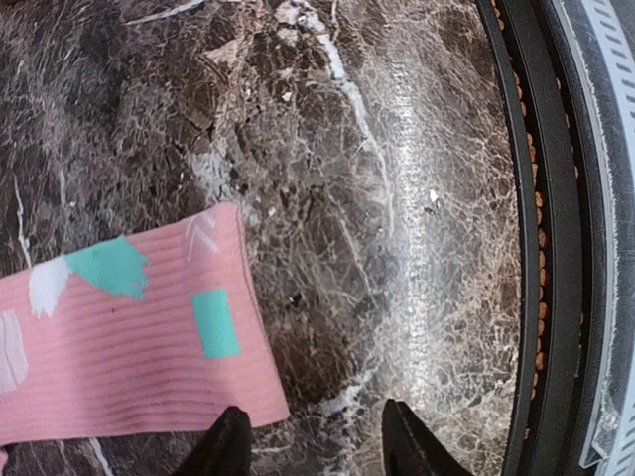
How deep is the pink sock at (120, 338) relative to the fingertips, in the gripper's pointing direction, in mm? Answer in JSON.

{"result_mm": 33}

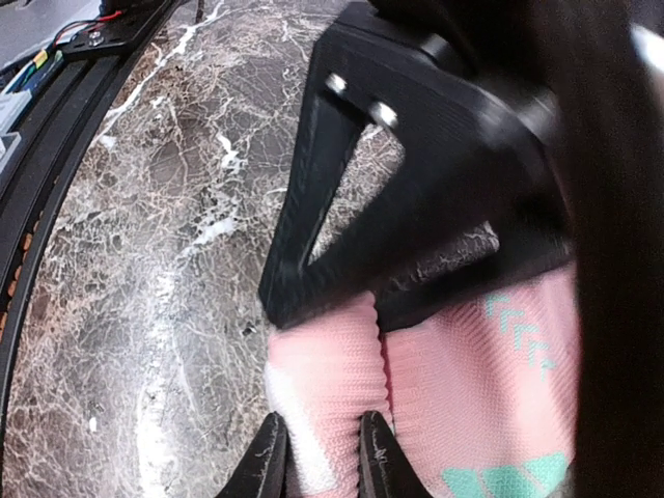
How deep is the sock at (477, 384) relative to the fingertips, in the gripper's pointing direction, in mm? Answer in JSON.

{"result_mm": 15}

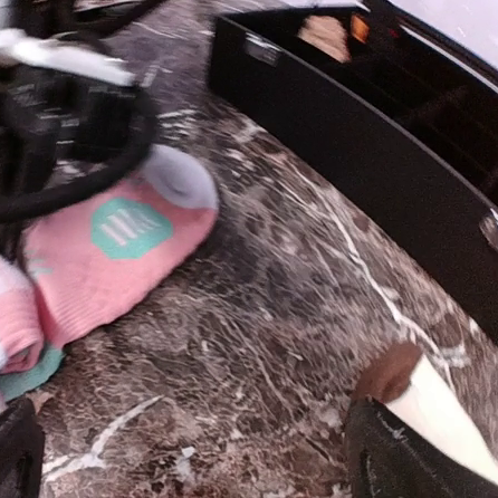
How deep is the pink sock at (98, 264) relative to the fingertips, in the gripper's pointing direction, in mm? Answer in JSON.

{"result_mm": 118}

